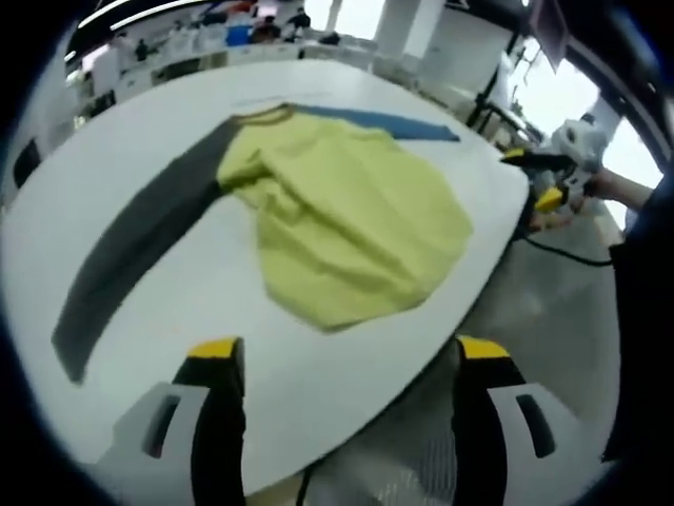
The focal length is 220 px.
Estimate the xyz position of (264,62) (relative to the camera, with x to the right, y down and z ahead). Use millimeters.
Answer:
(-372, -844, 717)

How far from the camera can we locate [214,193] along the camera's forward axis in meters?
0.22

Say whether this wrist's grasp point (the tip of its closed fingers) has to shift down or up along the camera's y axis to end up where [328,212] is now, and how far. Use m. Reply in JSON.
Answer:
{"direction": "up", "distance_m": 0.086}

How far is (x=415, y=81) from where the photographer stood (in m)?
2.59

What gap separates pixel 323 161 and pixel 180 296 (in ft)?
0.77

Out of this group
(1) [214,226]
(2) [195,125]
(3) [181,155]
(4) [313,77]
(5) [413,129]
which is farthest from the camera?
(4) [313,77]

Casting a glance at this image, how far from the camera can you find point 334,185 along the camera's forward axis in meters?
0.26

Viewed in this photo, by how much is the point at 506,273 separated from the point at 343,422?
0.29 metres

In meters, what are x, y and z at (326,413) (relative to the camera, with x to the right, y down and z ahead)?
(-0.014, 0.125, 0.134)

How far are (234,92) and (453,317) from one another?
0.67 meters

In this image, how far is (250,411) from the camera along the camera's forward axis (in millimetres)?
121

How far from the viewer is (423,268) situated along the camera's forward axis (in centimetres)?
22.9

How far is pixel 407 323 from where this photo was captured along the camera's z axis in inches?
7.60

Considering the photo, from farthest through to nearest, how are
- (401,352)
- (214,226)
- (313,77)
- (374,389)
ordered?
(313,77) > (214,226) > (401,352) > (374,389)

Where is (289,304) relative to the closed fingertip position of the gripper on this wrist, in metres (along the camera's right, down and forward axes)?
(-0.044, -0.004, 0.052)

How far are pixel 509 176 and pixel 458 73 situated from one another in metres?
4.62

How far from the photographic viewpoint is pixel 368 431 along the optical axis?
0.435ft

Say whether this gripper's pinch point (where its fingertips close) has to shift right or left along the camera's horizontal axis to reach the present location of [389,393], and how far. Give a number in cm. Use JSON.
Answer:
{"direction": "right", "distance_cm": 3.7}

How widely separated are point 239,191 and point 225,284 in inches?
4.48

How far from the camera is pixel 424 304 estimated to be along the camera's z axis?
0.686ft

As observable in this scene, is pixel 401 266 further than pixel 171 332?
Yes

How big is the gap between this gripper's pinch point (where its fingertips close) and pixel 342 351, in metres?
0.05

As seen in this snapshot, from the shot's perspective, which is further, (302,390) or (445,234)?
(445,234)

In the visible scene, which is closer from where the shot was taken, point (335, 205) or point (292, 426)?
point (292, 426)

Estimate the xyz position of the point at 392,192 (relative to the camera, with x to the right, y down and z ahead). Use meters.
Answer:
(0.061, -0.073, 0.289)

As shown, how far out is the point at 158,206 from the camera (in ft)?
0.63

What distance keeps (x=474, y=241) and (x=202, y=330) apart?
0.34 meters
